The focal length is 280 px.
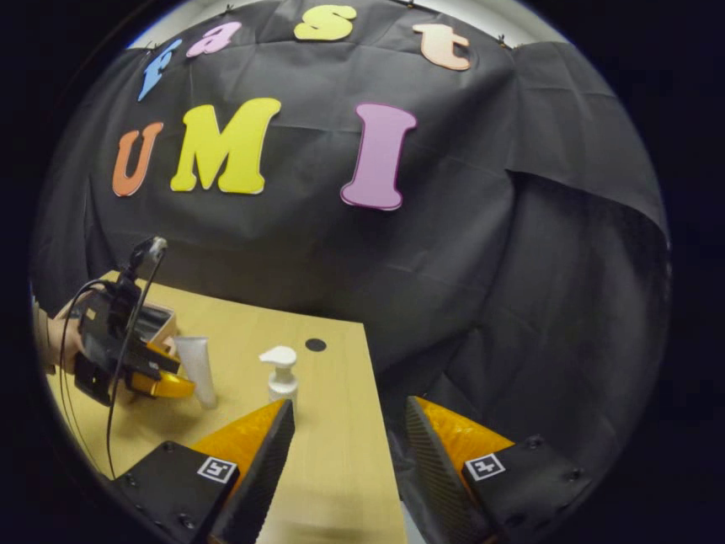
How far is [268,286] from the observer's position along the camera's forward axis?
78.3cm

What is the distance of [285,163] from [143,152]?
514mm

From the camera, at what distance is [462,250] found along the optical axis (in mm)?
792

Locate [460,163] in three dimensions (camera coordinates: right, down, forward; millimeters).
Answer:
(281, -360, 712)

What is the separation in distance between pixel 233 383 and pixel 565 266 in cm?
85.7

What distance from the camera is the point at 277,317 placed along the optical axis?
766 millimetres

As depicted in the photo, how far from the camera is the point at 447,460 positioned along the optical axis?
7.4 cm

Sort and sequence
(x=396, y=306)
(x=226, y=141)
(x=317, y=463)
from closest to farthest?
(x=317, y=463) → (x=226, y=141) → (x=396, y=306)

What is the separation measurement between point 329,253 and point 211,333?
0.401 m

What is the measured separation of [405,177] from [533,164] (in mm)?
403

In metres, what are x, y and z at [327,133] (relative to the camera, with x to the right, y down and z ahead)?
(-0.082, -0.412, 0.635)

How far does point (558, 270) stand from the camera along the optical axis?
0.611 metres

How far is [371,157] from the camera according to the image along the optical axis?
26.22 inches

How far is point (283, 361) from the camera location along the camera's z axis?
34.5cm

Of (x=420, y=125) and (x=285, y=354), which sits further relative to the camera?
(x=420, y=125)

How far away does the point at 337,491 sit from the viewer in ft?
0.951

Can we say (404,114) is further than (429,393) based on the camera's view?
No

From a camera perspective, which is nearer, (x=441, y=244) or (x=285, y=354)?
(x=285, y=354)

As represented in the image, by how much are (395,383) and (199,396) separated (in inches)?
30.02

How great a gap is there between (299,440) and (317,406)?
0.333 feet

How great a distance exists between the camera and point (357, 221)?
2.403 ft

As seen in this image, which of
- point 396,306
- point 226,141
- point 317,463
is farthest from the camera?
point 396,306

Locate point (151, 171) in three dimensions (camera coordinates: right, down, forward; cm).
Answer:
(-63.7, -38.5, 61.7)
